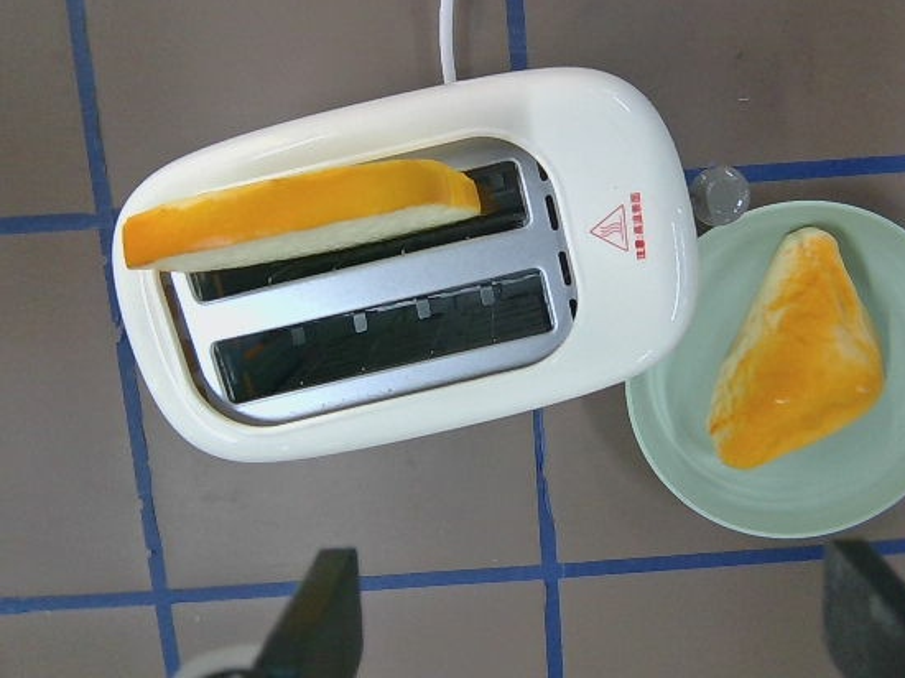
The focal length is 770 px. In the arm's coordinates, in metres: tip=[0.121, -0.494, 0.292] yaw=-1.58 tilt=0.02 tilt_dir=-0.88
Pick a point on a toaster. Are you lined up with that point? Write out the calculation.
Toaster: at (635, 298)
Going straight down, the gripper lands at: (556, 397)
Offset right in the picture ~ 0.031 m
Offset up in the picture ~ 0.038 m
Picture right, in the arm's axes = (cos(yaw), sin(yaw)) = (cos(-1.58), sin(-1.58)) = (-0.009, -1.000)
Picture up, in the arm's axes = (-sin(yaw), cos(yaw)) = (1.000, -0.009)
Move = offset right * picture right + offset up * picture up = 0.031 * (-0.009, -1.000) + 0.038 * (1.000, -0.009) = (0.038, -0.031) m
New position = tip + move = (0.121, -0.494) + (0.038, -0.031) = (0.159, -0.525) m
Length of the move = sqrt(0.038**2 + (-0.031)**2) = 0.049 m
Lined up (within 0.02 m)? 0.049 >= 0.02, so no
